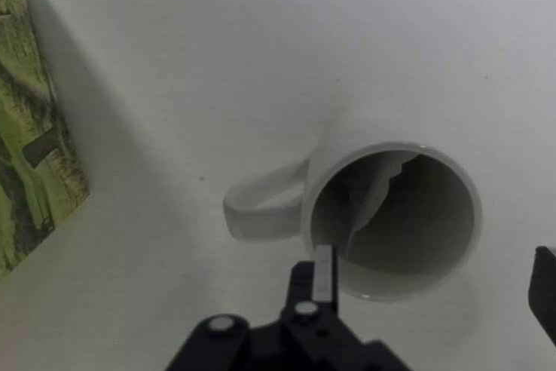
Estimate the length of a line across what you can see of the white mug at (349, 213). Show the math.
Real size ≈ 8.3 cm
Edges: (263, 239), (469, 177)
Size in the image = √((469 − 263)² + (239 − 177)²) = 215 px
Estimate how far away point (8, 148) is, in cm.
23.4
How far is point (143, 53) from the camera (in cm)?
27.6
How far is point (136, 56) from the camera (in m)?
0.277
